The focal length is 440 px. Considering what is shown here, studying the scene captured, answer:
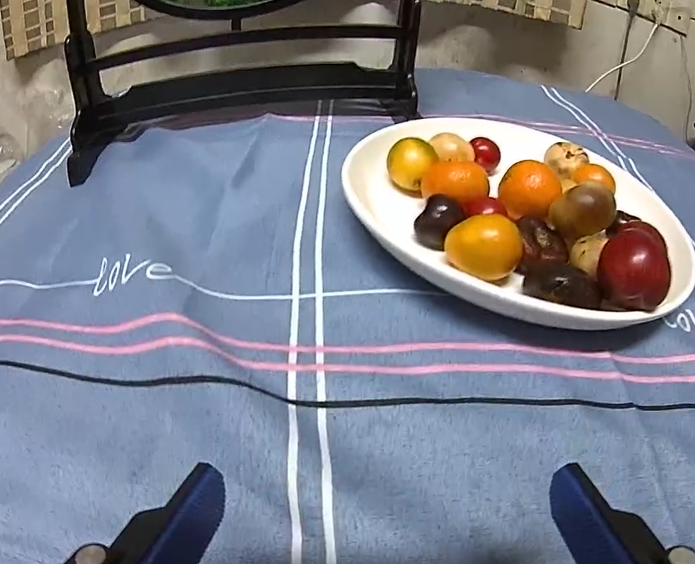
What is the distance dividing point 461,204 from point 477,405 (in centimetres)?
13.1

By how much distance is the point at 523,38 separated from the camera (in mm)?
936

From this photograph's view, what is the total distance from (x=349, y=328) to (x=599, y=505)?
0.161m

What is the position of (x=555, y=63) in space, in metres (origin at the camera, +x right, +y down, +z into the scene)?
(0.521, -0.596, 0.966)

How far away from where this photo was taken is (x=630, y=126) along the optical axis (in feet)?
1.550

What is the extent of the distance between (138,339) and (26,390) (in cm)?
7.5

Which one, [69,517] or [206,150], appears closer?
[69,517]

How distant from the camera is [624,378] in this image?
0.650 feet

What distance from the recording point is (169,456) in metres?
0.167

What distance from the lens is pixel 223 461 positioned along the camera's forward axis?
0.166 meters

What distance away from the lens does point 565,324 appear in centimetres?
19.9

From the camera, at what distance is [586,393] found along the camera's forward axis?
192 millimetres

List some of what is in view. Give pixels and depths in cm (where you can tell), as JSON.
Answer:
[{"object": "white oval plate", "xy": [378, 205]}, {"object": "big red plum", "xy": [634, 269], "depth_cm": 17.8}, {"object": "thin black cable", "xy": [457, 400]}]

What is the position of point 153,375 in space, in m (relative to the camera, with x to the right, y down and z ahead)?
(-0.095, 0.042, 0.196)

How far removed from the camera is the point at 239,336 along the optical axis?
0.221 metres

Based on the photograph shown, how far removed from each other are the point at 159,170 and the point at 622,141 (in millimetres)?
491

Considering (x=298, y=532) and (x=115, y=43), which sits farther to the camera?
(x=115, y=43)

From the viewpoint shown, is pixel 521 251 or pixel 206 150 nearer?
pixel 521 251
